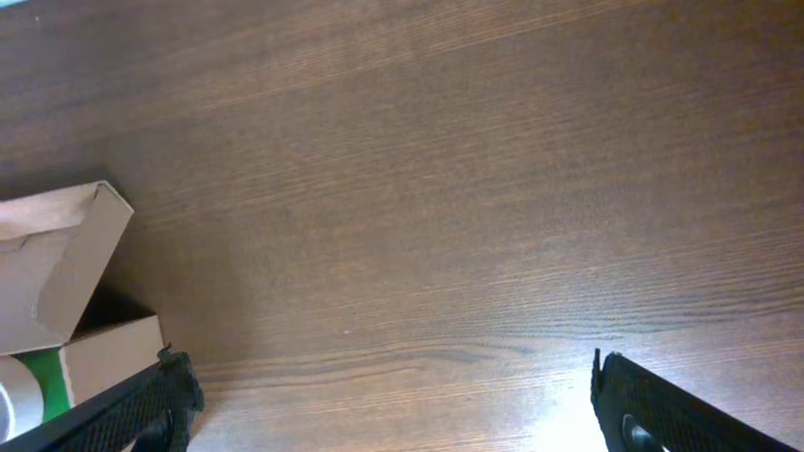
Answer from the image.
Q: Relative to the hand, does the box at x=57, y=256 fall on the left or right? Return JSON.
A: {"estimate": "left"}
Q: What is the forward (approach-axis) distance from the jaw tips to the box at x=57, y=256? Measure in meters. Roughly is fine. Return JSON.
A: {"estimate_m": 0.23}
